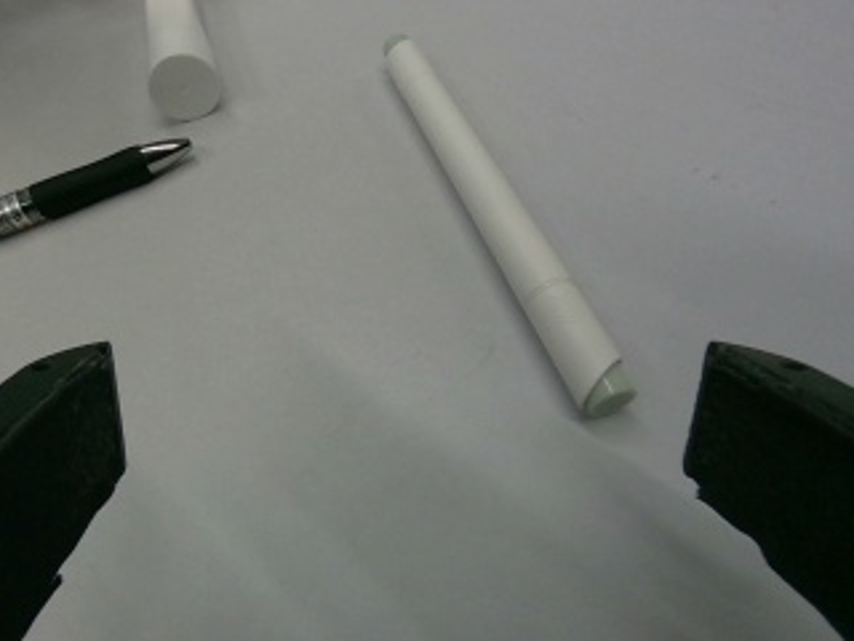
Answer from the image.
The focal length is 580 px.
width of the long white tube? 1.2 centimetres
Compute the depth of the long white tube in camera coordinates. Maybe 14.4 centimetres.
